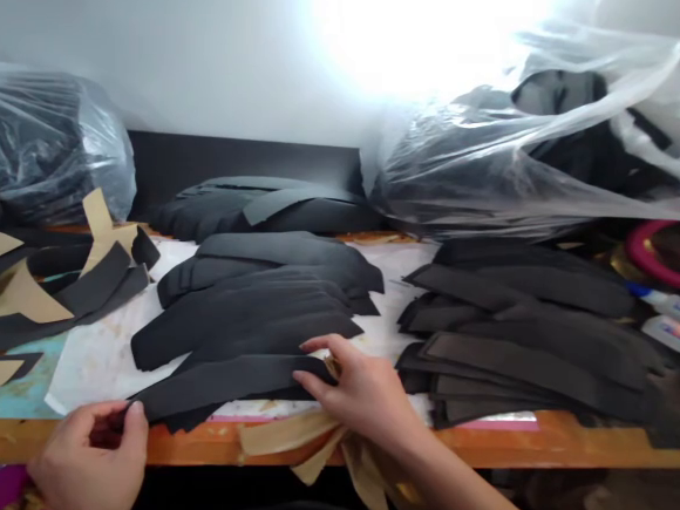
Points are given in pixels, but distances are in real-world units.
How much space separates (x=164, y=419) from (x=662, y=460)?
50.3 centimetres

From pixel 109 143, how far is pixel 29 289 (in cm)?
24.1

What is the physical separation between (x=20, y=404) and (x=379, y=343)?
14.36 inches

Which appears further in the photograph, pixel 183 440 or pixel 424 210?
pixel 424 210

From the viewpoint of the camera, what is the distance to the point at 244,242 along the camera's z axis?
1.397 feet

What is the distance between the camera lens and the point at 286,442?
307 millimetres

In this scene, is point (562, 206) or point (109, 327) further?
point (562, 206)

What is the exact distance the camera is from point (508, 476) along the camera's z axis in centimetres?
104.7

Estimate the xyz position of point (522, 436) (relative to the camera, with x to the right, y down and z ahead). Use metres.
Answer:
(0.181, 0.244, 0.383)

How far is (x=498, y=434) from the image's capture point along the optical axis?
1.232 ft

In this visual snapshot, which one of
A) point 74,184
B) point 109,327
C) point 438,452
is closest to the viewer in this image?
point 438,452

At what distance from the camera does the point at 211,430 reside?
1.005ft

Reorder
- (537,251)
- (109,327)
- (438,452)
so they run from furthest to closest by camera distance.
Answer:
(537,251) → (109,327) → (438,452)

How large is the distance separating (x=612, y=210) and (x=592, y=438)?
0.303 m

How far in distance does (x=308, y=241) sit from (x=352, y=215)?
9.0cm

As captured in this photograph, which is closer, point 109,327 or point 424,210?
point 109,327

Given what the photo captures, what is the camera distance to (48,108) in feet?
1.241

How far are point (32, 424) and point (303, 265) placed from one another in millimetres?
336

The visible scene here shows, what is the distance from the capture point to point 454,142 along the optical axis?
388 mm

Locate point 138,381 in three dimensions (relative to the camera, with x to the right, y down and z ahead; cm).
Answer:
(-19.7, 16.3, 31.9)

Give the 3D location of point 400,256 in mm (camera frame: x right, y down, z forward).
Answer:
(74, 5, 505)

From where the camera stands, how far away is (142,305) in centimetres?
37.6

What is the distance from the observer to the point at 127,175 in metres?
0.439
